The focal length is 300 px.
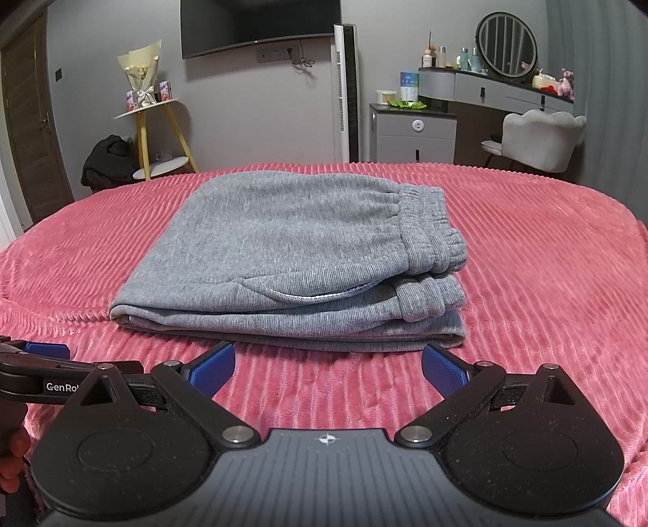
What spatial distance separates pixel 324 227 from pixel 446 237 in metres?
0.12

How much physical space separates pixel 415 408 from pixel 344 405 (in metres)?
0.05

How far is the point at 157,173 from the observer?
1501mm

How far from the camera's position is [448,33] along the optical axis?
3.917ft

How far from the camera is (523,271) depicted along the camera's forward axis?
0.30m

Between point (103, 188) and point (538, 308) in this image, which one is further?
point (103, 188)

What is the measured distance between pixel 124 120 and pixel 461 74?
2.14 metres

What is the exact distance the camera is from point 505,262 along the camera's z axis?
0.31 m

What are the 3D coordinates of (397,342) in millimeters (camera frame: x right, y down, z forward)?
(55, 53, 232)

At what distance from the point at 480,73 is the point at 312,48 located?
3.180 ft

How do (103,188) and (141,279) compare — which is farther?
(103,188)

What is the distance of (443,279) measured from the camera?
214mm

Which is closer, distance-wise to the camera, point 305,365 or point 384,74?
point 305,365

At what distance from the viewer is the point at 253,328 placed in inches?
8.38

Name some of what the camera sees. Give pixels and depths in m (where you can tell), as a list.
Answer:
- round mirror [508, 45]
- tower fan [346, 89]: 1.319 m
- pants [291, 251]: 0.278 m
- pale chair [543, 137]: 0.997 m
- dark bag [109, 162]: 1.402 m
- yellow-legged side table [143, 145]: 1.342 m

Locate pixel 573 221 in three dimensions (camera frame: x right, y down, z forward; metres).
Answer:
(0.425, -0.095, 0.389)

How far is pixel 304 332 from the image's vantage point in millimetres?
212

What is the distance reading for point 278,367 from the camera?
0.743ft
